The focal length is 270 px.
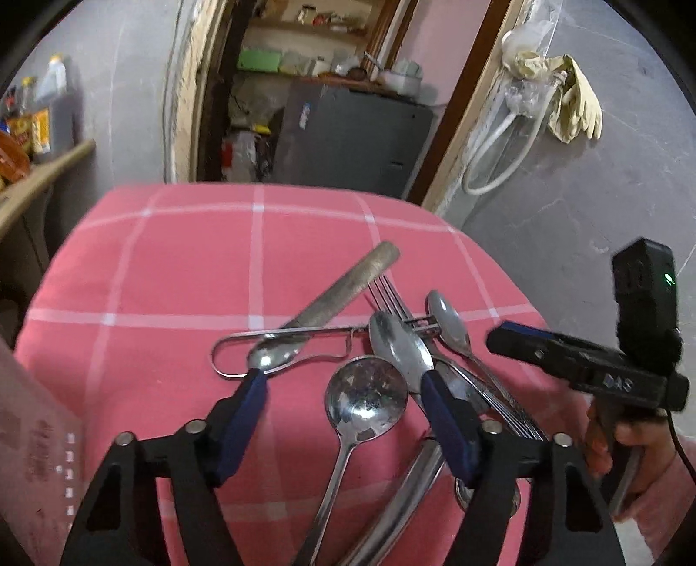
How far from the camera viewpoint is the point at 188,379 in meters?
0.12

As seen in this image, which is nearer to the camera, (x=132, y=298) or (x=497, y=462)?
(x=497, y=462)

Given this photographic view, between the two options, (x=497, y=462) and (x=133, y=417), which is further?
(x=133, y=417)

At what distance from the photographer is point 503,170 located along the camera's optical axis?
595 millimetres

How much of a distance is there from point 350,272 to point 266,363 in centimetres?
9.5

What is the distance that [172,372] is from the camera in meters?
0.12

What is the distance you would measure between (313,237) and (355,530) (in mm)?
199

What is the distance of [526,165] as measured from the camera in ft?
1.76

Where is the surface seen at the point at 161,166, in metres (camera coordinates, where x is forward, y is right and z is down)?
(0.428, -0.400, -0.301)

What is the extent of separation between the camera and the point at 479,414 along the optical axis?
147mm

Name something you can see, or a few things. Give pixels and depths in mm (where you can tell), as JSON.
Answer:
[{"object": "white perforated basket", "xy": [26, 435]}, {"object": "round spoon bowl", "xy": [365, 401], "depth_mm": 127}, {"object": "grey cabinet", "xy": [348, 130], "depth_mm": 824}, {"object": "table knife", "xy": [343, 287], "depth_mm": 190}, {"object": "pink checked tablecloth", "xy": [173, 260], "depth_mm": 159}]

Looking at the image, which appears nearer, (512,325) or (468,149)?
(512,325)

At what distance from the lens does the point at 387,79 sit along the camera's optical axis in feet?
2.67

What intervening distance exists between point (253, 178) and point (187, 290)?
146.7 centimetres

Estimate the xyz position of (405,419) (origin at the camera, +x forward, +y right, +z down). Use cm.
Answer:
(14.1, 3.5, 6.7)

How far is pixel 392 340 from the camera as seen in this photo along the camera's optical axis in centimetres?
14.9

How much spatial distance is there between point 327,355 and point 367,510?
0.296 feet

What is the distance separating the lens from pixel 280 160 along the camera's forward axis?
115.0 centimetres
